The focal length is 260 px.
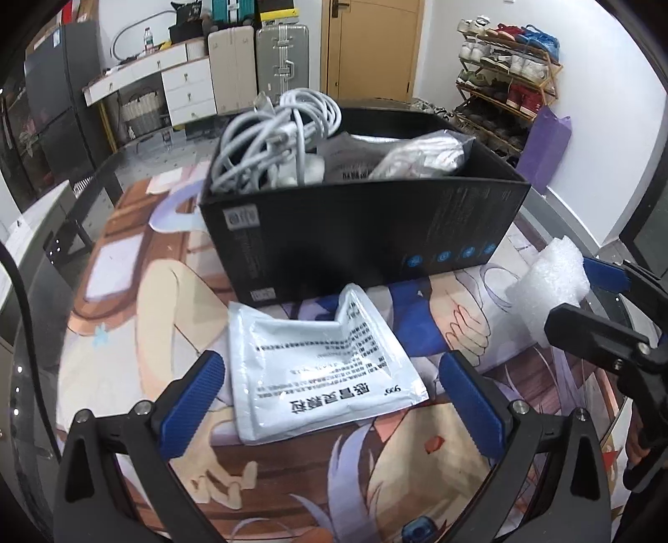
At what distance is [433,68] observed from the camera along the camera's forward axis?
1626 millimetres

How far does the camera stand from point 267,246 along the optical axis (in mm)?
111

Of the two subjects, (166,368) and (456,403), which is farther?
(166,368)

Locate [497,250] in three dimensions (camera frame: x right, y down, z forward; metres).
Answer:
(0.137, -0.023, 0.183)

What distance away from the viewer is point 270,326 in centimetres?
11.3

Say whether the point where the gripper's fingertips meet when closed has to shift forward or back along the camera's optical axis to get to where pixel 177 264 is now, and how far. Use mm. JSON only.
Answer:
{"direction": "forward", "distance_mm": 28}

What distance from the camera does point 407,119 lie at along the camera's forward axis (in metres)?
0.182

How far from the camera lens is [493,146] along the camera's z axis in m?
1.281

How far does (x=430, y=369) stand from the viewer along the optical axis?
123 millimetres

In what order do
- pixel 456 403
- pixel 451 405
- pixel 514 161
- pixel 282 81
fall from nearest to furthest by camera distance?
pixel 456 403 < pixel 451 405 < pixel 514 161 < pixel 282 81

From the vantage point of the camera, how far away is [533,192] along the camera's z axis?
283 millimetres

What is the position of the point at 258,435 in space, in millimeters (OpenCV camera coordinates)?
(-32, 69, 93)

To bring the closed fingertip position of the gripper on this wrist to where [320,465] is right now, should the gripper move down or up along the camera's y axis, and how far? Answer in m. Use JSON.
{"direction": "down", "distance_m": 0.049}

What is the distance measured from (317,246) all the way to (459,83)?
6.068 feet

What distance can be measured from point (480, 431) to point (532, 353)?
10.1cm

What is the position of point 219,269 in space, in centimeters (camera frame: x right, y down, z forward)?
(-7.5, -0.5, 15.8)

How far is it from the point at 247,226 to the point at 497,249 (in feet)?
0.634

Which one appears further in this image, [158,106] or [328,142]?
[158,106]

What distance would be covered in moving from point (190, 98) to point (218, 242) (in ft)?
6.133

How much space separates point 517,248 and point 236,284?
0.227m

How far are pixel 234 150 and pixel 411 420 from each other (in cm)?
14.0

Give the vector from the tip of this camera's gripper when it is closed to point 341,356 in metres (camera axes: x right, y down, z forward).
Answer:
(0.004, 0.002, -0.013)

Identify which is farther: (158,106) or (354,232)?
(158,106)

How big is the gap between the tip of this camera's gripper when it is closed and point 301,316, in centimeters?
2.4

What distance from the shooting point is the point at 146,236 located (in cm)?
17.7

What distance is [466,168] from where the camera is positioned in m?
0.160

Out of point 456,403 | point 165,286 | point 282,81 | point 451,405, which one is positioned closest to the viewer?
point 456,403
